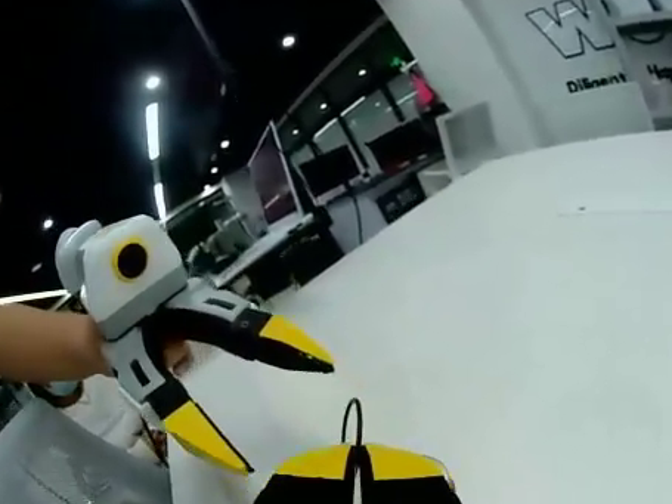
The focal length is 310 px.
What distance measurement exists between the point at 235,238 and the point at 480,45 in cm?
329.3

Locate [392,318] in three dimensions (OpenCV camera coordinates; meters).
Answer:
(0.062, 0.074, 0.339)

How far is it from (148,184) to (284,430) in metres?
4.330

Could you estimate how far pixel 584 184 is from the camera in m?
0.405

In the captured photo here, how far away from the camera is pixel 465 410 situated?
17.3 cm

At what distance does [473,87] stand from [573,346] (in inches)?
88.41

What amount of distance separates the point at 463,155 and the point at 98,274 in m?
1.780

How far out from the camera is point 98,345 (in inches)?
7.17

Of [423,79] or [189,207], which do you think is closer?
[423,79]

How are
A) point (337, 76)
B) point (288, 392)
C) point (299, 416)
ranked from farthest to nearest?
point (337, 76)
point (288, 392)
point (299, 416)

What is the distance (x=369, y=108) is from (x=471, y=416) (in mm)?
3718

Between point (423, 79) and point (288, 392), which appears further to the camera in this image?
point (423, 79)

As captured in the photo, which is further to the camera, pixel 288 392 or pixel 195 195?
pixel 195 195

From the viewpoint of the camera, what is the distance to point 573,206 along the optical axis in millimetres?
355

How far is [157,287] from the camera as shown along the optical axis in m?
0.186

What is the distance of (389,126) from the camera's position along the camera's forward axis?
3.368 m

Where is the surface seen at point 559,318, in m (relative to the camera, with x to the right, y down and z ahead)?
(0.176, 0.048, 0.198)

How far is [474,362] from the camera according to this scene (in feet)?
0.689

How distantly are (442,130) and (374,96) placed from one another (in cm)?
210.5

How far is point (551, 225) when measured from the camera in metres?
0.340

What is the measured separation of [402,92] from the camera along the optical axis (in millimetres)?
3037

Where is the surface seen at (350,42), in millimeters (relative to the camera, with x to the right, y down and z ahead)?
(115, -2344, 2904)

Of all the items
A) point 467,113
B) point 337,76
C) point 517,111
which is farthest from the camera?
point 337,76
